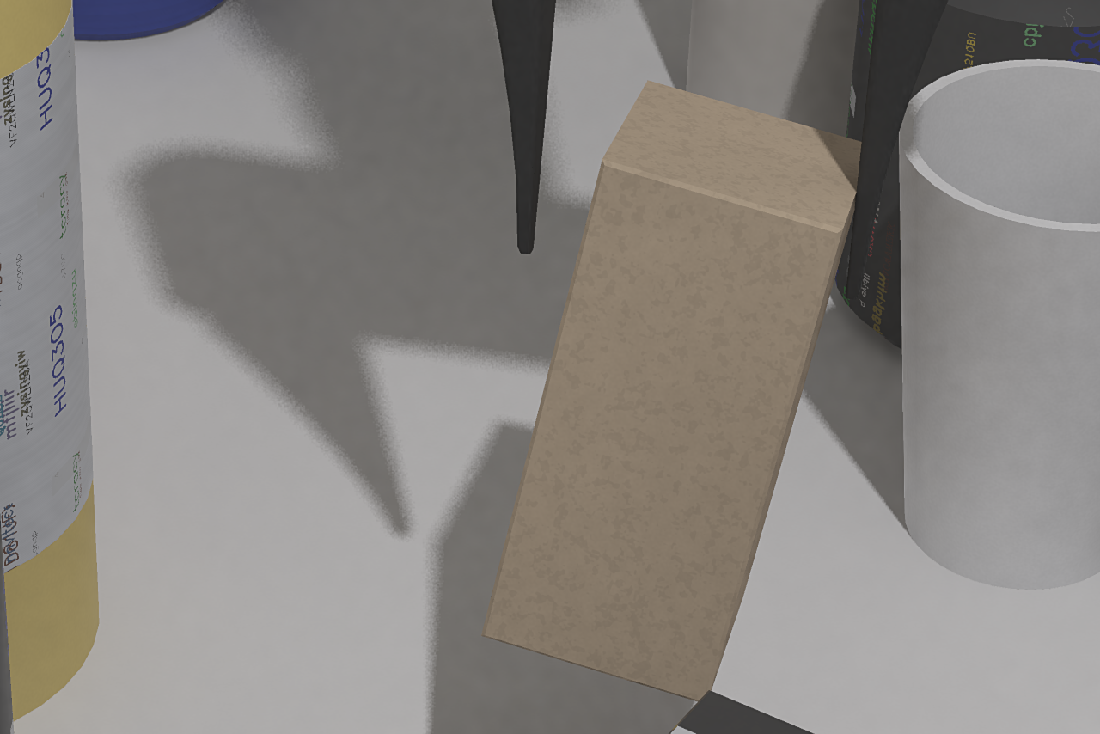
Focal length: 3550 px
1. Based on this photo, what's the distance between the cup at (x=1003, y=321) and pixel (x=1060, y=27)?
~3.5 in
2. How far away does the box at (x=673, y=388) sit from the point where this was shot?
~26.6 in
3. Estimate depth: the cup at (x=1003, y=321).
~29.9 in
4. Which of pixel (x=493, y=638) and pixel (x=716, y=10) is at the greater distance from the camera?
pixel (x=716, y=10)
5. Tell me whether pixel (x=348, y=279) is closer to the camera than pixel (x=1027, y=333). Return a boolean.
false
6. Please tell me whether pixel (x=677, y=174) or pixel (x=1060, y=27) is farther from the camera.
pixel (x=1060, y=27)
